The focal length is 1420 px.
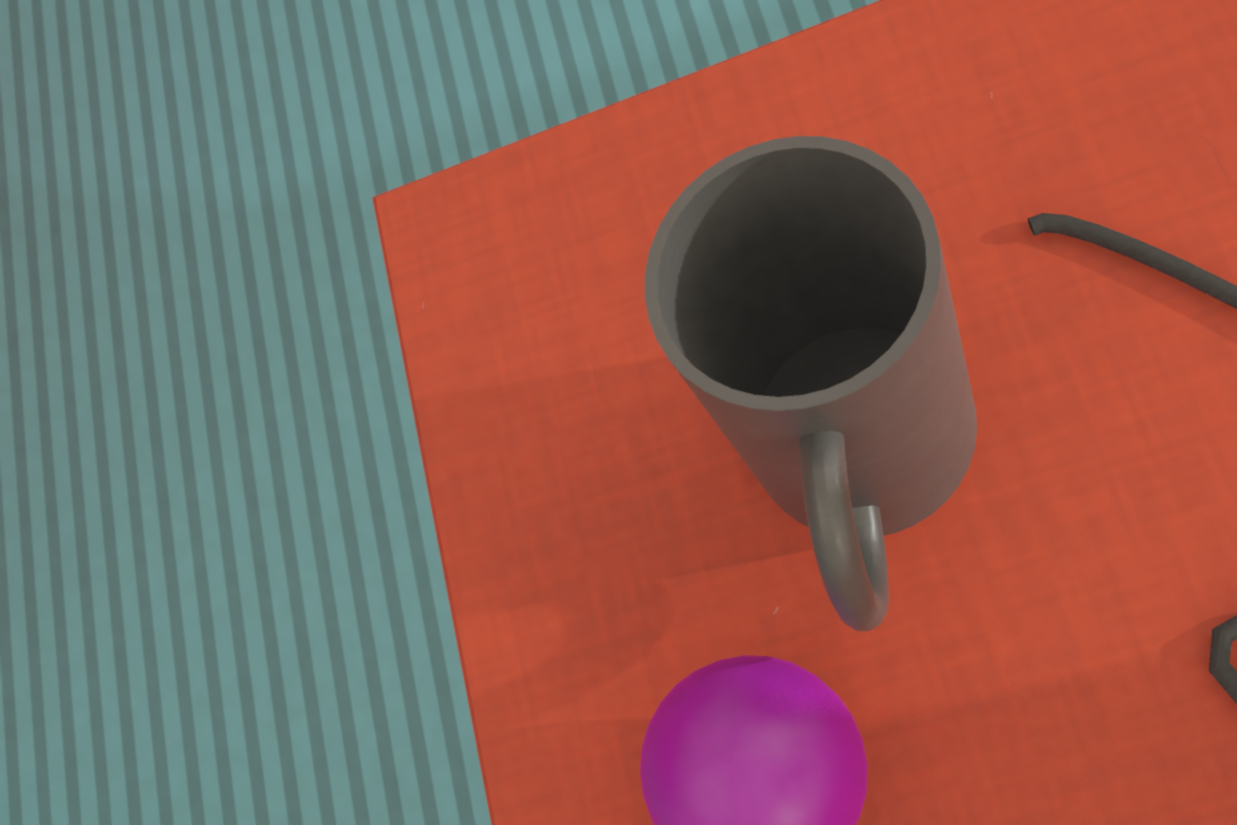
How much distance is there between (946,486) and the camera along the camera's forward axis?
1.264ft

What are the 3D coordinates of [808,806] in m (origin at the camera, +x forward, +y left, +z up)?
(0.332, -0.044, -0.092)

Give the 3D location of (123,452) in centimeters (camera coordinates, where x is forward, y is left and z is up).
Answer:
(126.3, 43.9, -3.6)

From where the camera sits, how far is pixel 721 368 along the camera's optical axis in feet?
1.227

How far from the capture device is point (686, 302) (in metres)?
0.341

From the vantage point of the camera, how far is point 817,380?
41.4 cm

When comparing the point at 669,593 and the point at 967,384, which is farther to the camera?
the point at 669,593

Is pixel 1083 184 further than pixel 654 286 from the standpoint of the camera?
Yes

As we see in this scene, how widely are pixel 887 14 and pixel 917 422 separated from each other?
0.577 ft

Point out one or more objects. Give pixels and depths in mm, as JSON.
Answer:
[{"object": "ball", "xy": [753, 749], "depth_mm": 333}]

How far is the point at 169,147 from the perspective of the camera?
1364 millimetres

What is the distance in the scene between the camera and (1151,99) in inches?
16.36

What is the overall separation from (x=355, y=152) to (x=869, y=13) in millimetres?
907

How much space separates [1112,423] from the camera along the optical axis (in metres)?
0.388

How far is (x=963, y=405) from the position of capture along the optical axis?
0.362 meters

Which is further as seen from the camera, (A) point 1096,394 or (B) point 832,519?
(A) point 1096,394

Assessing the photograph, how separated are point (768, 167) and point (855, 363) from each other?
101 mm

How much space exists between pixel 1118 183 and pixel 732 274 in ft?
0.426
